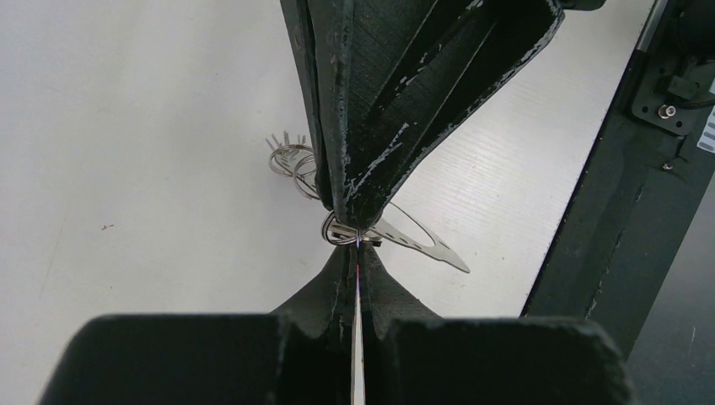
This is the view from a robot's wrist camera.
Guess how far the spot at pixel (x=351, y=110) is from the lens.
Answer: 0.095 meters
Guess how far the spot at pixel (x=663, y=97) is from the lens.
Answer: 0.355 meters
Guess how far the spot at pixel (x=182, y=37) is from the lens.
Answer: 0.324 meters
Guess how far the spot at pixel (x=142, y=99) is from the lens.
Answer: 0.328 meters
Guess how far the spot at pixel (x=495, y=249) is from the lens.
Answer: 0.368 meters
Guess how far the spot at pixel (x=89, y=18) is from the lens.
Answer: 0.317 meters
